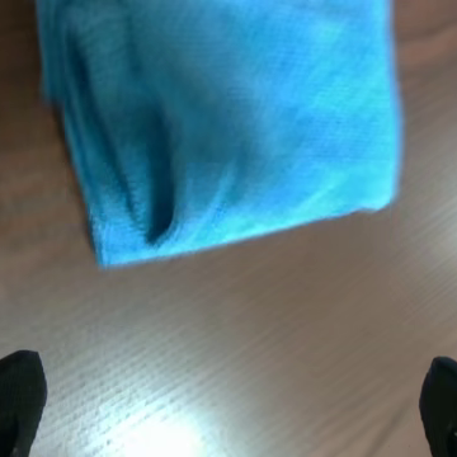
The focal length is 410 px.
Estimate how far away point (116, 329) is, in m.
0.182
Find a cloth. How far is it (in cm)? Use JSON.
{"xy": [225, 97], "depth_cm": 14.5}
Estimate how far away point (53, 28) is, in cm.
13.4
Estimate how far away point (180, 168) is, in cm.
14.3
